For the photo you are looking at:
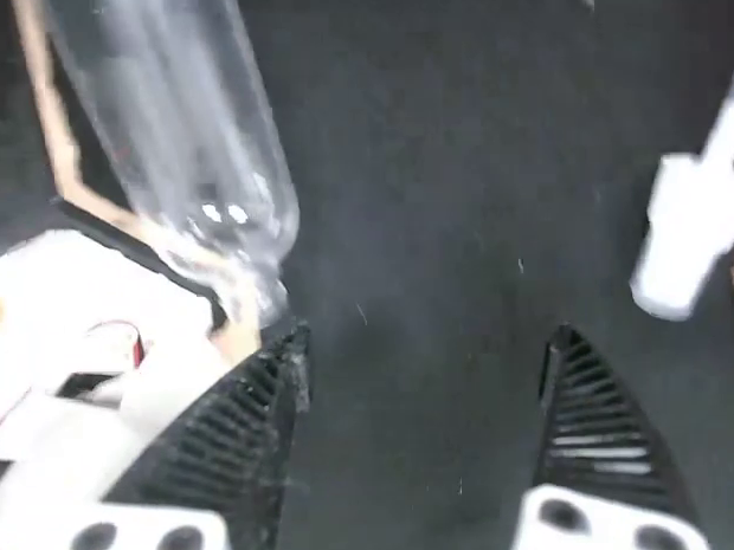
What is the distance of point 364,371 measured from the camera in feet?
0.664

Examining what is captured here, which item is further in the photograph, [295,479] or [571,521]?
[295,479]

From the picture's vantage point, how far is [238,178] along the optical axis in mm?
166

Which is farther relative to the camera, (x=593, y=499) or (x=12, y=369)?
(x=12, y=369)

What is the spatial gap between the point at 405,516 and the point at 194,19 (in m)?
0.207

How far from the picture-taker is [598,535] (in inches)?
2.84

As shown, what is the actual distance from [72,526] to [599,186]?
0.536ft

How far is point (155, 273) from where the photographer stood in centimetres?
18.0

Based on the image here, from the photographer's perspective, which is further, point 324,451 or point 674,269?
point 324,451

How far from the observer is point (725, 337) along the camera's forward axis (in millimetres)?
199

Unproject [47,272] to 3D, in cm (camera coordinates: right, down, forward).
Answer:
(-10.5, -0.1, 17.7)

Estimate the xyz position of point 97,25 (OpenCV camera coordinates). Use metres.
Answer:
(-0.073, -0.068, 0.146)

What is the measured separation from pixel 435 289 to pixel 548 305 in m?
0.041

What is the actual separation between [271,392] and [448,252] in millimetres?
91

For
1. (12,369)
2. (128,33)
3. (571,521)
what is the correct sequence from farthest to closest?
(12,369) > (128,33) > (571,521)

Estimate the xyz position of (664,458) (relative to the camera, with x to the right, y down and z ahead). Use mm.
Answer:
(48, 29, 87)

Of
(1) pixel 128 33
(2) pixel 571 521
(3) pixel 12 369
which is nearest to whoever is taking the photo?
(2) pixel 571 521

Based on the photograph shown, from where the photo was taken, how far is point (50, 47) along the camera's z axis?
150 mm

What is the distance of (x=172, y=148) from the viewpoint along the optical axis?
6.35 inches

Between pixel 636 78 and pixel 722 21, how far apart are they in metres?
0.027

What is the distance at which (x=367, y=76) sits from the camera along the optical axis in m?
0.156

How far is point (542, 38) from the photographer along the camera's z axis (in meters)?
0.153

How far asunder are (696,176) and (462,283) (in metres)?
0.077
